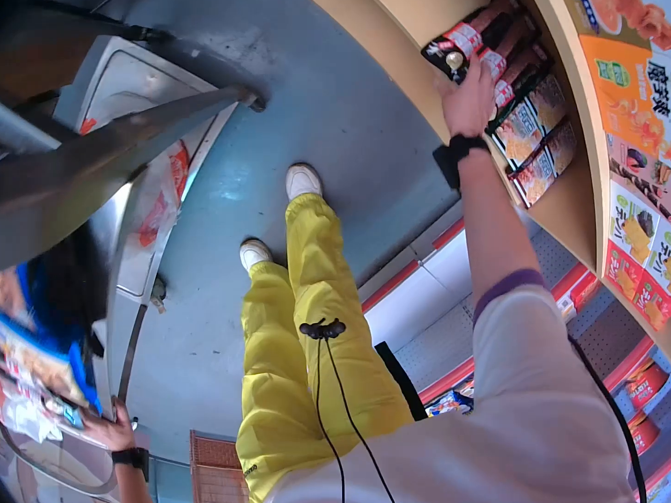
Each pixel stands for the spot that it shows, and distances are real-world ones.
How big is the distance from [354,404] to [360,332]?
0.13 metres

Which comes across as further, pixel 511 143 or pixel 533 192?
pixel 533 192

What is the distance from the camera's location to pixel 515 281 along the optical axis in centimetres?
23.9

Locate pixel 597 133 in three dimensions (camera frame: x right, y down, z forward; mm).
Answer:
(275, -132, 184)

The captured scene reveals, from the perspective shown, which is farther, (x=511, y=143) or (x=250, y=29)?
(x=250, y=29)

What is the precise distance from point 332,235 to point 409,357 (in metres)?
0.77

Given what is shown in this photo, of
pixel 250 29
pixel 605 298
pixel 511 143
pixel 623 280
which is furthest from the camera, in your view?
pixel 605 298

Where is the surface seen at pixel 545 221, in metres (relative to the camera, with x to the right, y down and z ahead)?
(0.529, -0.078, 0.570)

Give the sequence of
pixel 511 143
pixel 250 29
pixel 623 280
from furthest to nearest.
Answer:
1. pixel 250 29
2. pixel 511 143
3. pixel 623 280

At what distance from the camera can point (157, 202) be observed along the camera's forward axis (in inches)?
24.64

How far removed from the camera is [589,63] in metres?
0.13

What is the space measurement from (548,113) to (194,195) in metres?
1.03

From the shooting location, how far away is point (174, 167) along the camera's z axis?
0.56m

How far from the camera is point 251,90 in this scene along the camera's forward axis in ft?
1.93

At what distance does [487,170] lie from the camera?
296 mm

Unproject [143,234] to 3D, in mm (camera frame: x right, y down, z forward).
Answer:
(-529, -46, 644)

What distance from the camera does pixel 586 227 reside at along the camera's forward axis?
0.47m

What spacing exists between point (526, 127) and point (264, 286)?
2.836ft

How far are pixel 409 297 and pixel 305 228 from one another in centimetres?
50.8

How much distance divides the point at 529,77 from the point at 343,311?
639mm

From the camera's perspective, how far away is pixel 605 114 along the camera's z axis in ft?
0.53

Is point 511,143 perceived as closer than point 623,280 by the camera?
No

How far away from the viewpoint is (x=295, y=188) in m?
0.82
